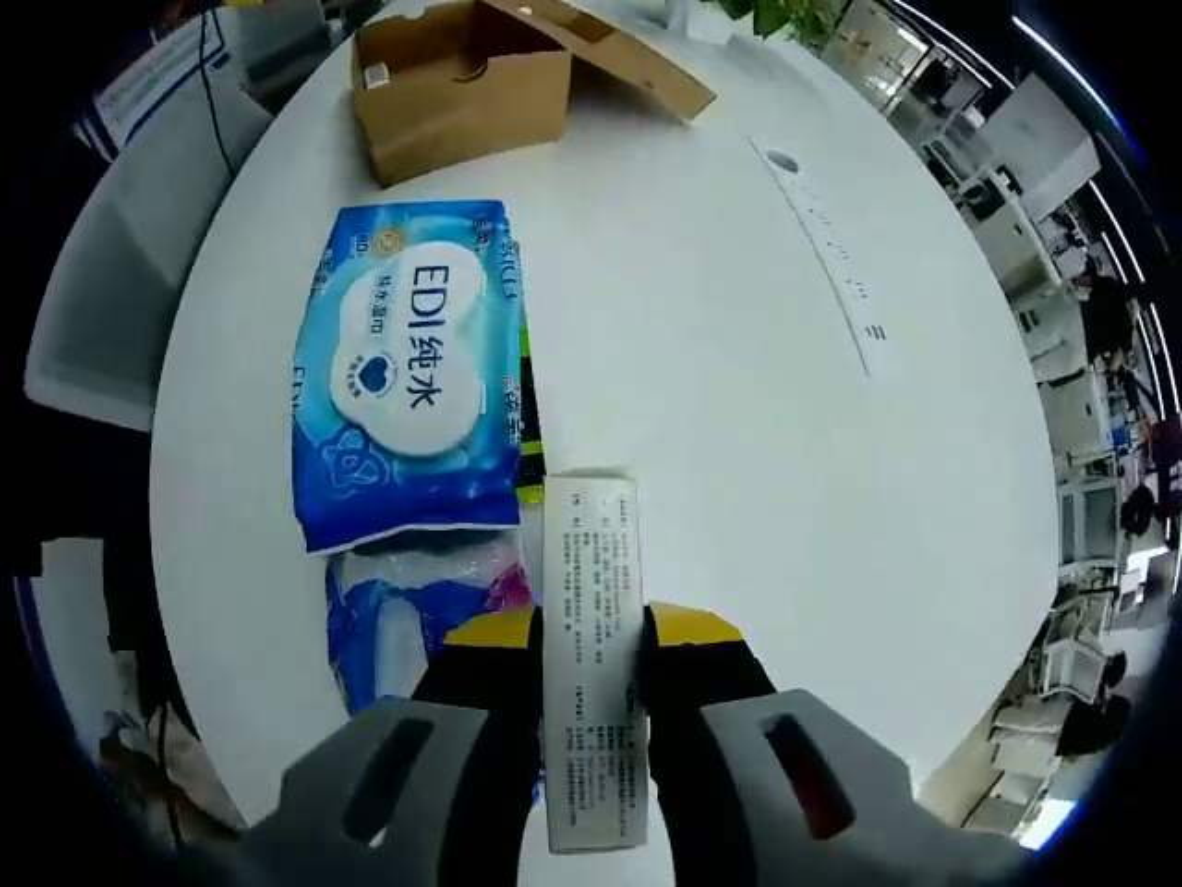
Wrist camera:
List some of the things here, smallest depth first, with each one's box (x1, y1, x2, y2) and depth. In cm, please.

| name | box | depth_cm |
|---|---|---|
| blue plastic package | [327, 534, 534, 715] | 12.0 |
| blue wet wipes pack | [292, 201, 523, 553] | 15.4 |

